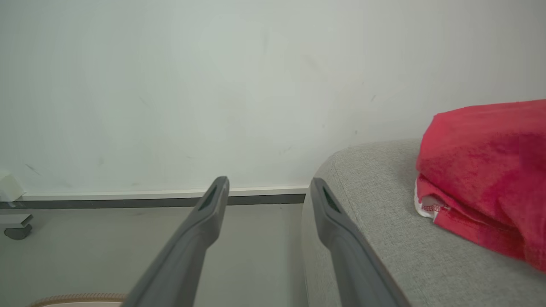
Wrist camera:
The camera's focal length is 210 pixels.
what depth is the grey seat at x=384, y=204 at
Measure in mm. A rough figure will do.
219mm

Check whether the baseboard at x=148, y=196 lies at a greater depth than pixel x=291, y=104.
Yes

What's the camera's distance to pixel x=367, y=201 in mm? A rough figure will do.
232mm

